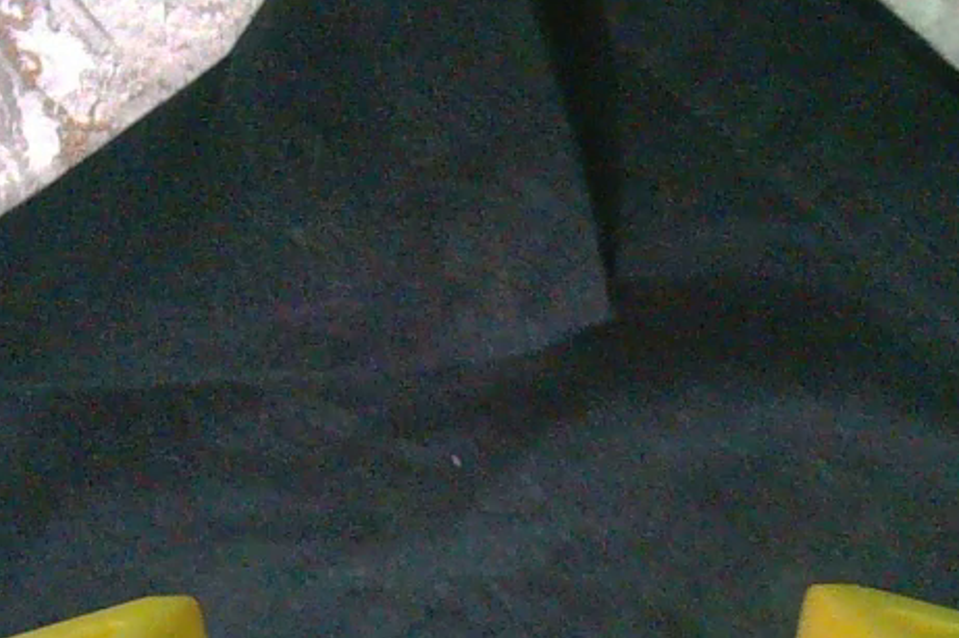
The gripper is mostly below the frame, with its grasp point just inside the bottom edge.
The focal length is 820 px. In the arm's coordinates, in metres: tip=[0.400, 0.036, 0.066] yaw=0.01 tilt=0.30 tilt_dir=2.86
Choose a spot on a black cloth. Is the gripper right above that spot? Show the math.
Black cloth: pixel (577, 296)
Where the gripper would land: (582, 435)
Gap right in the picture: about -0.001 m
Gap up in the picture: about 0.025 m
Picture right, in the arm's axes = (cos(yaw), sin(yaw)) = (cos(0.01), sin(0.01)) = (1.000, 0.010)
Picture up, in the arm's axes = (-sin(yaw), cos(yaw)) = (-0.010, 1.000)
Move = gap right * picture right + gap up * picture up = -0.001 * (1.000, 0.010) + 0.025 * (-0.010, 1.000) = (-0.001, 0.025) m
New position = tip + move = (0.400, 0.036) + (-0.001, 0.025) = (0.399, 0.061) m
Length of the move = sqrt((-0.001)^2 + 0.025^2) = 0.025 m
Lined up (within 0.02 m)? 0.025 >= 0.02, so no
